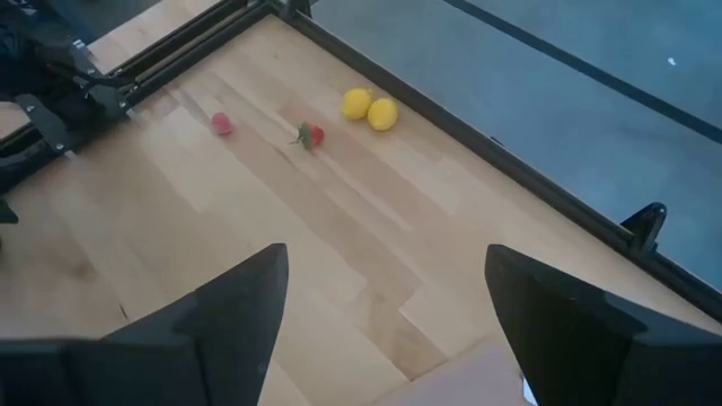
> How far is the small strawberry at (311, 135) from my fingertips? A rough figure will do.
447 mm.
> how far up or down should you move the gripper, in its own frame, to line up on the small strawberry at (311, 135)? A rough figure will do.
Down 41 mm.
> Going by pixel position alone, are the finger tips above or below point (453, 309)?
Above.
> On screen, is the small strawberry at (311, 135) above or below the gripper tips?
Above.
